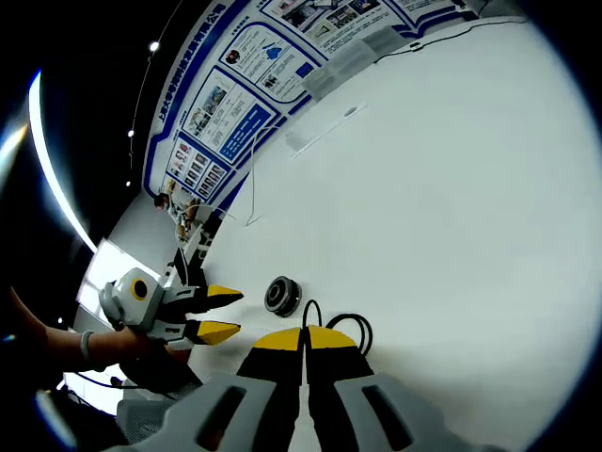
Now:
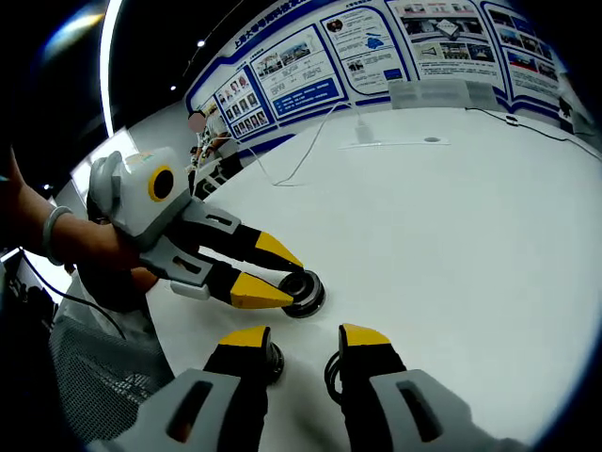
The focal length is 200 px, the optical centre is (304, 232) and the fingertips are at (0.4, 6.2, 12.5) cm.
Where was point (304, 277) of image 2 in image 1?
[277, 283]
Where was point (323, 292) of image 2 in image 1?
[296, 286]
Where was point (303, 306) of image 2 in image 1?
[283, 304]
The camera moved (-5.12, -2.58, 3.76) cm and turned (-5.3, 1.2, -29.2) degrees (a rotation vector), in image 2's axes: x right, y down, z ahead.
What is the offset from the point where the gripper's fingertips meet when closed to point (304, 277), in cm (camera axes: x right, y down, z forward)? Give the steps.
Same point in image 1: (277, 283)
Lens distortion: small
Without the rotation = (277, 283) rotated by (5.3, -1.2, 29.2) degrees = (257, 244)
Parallax in x = 257 - 304 = -47 px
Pixels from centre = 257 - 304 = -47 px
Depth = (focal length × move right - pixels from centre × move ahead) / parallax = (200 × (-5.12) - (-47) × 3.76) / (-47) = (-1024 - (-176.72)) / (-47) = -847.28 / (-47) = 18.0 cm
Right of the camera = (x - centre x) × depth / focal length = (304 - 304) × 18.0 / 200 = 0.0 cm
Down from the camera = (y - centre y) × depth / focal length = (277 - 232) × 18.0 / 200 = 4.0 cm
Offset = (right, down, depth) - fingertips = (0.0, 4.0, 18.0) - (0.4, 6.2, 12.5) = (-0.4, -2.2, 5.5) cm
Between the fingers? no
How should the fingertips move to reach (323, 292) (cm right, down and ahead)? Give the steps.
Same point in image 1: (296, 286)
Lens distortion: small
Without the rotation = (296, 286) rotated by (5.3, -1.2, 29.2) degrees = (272, 256)
Parallax in x = 272 - 323 = -51 px
Pixels from centre = 272 - 304 = -32 px
Depth = (focal length × move right - pixels from centre × move ahead) / parallax = (200 × (-5.12) - (-32) × 3.76) / (-51) = (-1024 - (-120.32)) / (-51) = -903.68 / (-51) = 17.7 cm
Right of the camera ≈ 1.7 cm
Down from the camera ≈ 5.5 cm
Offset = (right, down, depth) - fingertips = (1.7, 5.5, 17.7) - (0.4, 6.2, 12.5) = (1.3, -0.7, 5.2) cm
Between the fingers? no
